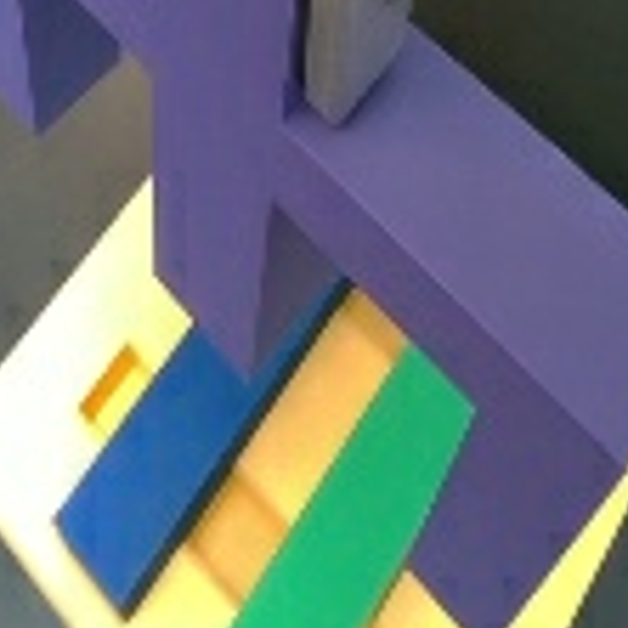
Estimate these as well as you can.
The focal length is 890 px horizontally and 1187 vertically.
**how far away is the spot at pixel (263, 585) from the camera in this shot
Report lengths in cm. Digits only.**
33.9

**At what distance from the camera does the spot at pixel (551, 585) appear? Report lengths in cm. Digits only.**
37.4

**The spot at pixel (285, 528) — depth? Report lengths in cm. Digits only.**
38.1

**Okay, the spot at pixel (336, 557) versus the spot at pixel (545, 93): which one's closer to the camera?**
spot at pixel (336, 557)

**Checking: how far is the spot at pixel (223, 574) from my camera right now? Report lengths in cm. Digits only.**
38.8

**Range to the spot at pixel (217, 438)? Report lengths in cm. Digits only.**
35.2

